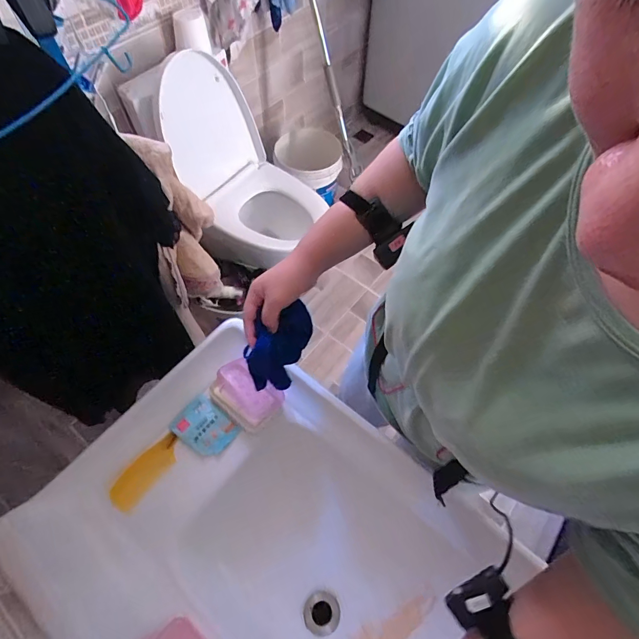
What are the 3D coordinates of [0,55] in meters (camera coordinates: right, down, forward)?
(-0.307, -0.254, 0.363)

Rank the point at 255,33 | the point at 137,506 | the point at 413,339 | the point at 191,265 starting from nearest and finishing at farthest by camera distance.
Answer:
the point at 413,339 → the point at 137,506 → the point at 191,265 → the point at 255,33

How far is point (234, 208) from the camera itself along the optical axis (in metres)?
1.467

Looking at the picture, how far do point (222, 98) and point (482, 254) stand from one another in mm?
1428

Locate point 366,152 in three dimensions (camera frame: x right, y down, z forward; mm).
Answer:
(303, -1070, 2418)

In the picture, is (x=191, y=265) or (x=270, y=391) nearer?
(x=270, y=391)

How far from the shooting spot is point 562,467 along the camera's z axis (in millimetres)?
267

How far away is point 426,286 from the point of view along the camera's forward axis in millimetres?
321

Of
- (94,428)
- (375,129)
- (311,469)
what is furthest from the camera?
(375,129)

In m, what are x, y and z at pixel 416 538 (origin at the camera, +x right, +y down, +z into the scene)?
(0.169, 0.380, 0.656)

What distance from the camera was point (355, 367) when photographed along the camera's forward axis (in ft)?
2.789

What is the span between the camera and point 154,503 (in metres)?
0.582

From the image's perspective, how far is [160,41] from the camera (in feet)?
3.947

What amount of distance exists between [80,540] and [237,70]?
1.679 m

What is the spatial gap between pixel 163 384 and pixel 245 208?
1.003 metres

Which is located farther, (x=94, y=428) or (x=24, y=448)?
(x=94, y=428)

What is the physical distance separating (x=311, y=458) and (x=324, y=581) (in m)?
0.212

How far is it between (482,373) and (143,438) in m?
0.561

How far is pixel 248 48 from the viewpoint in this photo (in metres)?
1.530

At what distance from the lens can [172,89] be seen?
3.998ft

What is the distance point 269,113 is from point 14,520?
5.907 feet

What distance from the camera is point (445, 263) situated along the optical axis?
30.1cm

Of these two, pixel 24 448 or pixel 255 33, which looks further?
pixel 255 33
